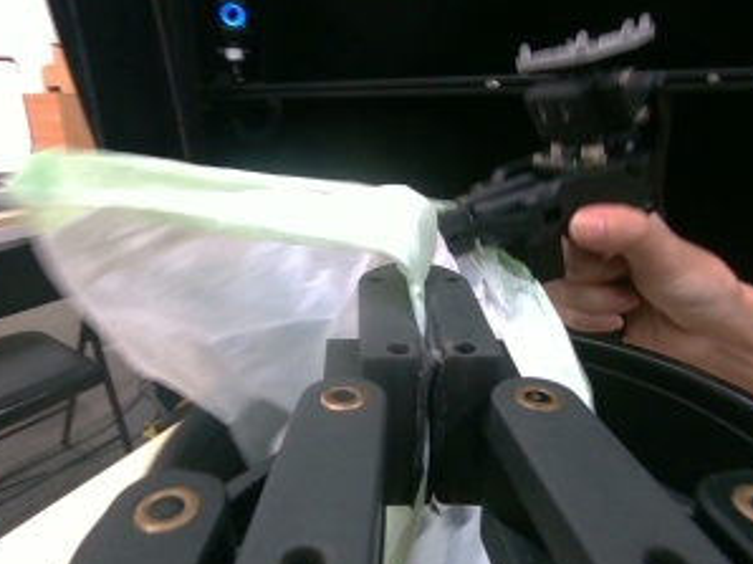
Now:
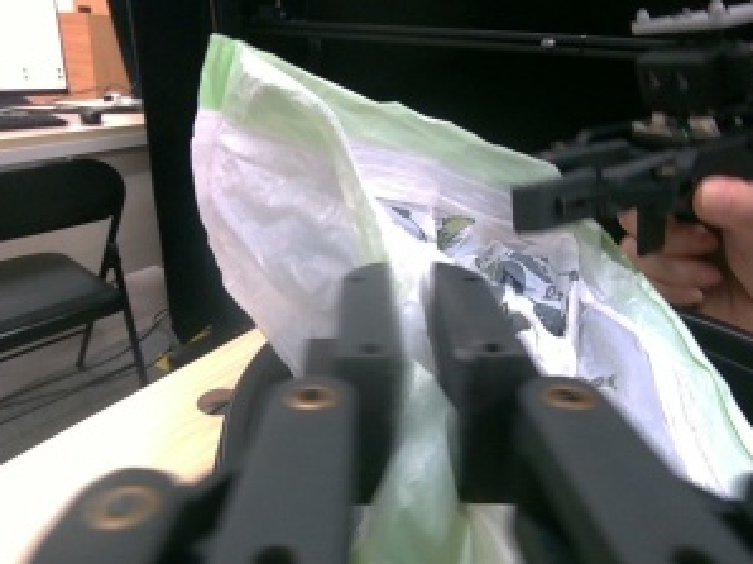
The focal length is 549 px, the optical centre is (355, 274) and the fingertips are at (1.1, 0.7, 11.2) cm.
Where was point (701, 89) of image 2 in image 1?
[581, 119]
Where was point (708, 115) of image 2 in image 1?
[599, 142]
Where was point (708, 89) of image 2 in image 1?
[588, 119]
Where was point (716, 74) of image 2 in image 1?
[592, 104]
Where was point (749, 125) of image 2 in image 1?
[640, 149]
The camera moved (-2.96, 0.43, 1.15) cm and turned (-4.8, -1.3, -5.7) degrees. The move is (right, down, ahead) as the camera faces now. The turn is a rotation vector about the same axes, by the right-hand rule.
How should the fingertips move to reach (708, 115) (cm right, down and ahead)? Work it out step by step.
Same point in image 1: (599, 142)
Lens distortion: small
With the camera's turn undone = (599, 142) rotated by (4.8, 1.3, 5.7) degrees = (634, 117)
Disparity in x = 634 - 708 = -74 px
Pixels from centre = 634 - 355 = 279 px
Depth = (focal length * move right - pixels from centre * move ahead) / disparity = (549 * (-2.96) - 279 * 1.15) / (-74) = (-1625.04 - 320.85) / (-74) = -1945.89 / (-74) = 26.3 cm
Right of the camera ~ 17.1 cm
Down from the camera ~ -7.8 cm
Offset = (right, down, depth) - fingertips = (17.1, -7.8, 26.3) - (1.1, 0.7, 11.2) = (16.0, -8.5, 15.1) cm
Between the fingers? no
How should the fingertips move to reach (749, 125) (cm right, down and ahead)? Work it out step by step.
Same point in image 1: (640, 149)
Lens distortion: small
With the camera's turn undone = (640, 149) rotated by (4.8, 1.3, 5.7) degrees = (676, 129)
Disparity in x = 676 - 749 = -73 px
Pixels from centre = 676 - 355 = 321 px
Depth = (focal length * move right - pixels from centre * move ahead) / disparity = (549 * (-2.96) - 321 * 1.15) / (-73) = (-1625.04 - 369.15) / (-73) = -1994.19 / (-73) = 27.3 cm
Right of the camera ~ 19.8 cm
Down from the camera ~ -7.5 cm
Offset = (right, down, depth) - fingertips = (19.8, -7.5, 27.3) - (1.1, 0.7, 11.2) = (18.7, -8.2, 16.1) cm
Between the fingers? no
